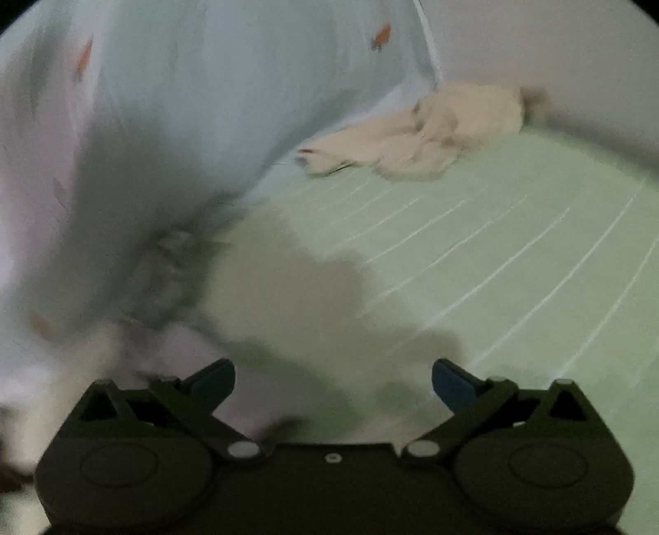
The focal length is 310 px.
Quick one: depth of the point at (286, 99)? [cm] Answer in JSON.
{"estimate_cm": 40.0}
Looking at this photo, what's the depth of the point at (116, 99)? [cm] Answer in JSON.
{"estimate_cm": 26.0}
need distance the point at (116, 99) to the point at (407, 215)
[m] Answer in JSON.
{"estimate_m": 0.395}
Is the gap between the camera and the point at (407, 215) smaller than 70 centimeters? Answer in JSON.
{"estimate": true}
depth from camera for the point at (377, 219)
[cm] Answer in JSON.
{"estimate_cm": 33.1}
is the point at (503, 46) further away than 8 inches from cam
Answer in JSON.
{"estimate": true}
